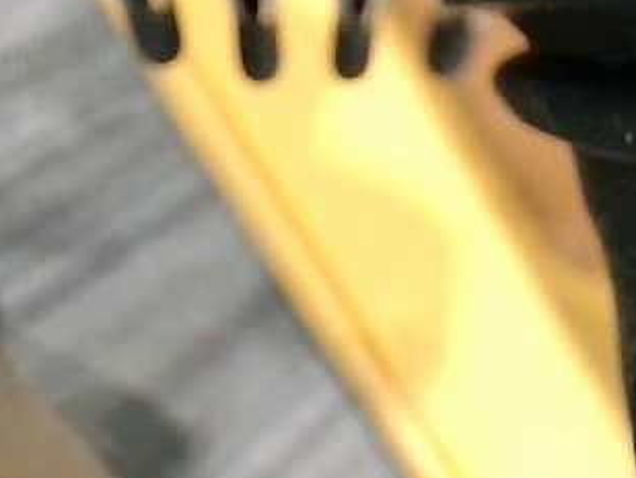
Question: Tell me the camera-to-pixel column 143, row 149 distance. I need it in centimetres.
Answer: About 50.6 centimetres

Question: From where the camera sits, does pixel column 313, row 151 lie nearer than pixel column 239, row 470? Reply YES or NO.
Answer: YES

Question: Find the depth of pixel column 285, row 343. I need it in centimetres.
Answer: About 55.9 centimetres

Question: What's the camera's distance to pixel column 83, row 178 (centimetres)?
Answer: About 48.5 centimetres

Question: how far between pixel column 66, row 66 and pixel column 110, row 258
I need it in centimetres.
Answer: About 15.7 centimetres

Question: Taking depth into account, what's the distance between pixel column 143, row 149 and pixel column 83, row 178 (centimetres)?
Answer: About 5.4 centimetres

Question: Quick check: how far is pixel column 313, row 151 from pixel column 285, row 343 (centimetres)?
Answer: About 25.8 centimetres

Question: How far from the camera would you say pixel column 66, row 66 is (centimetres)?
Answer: About 47.8 centimetres

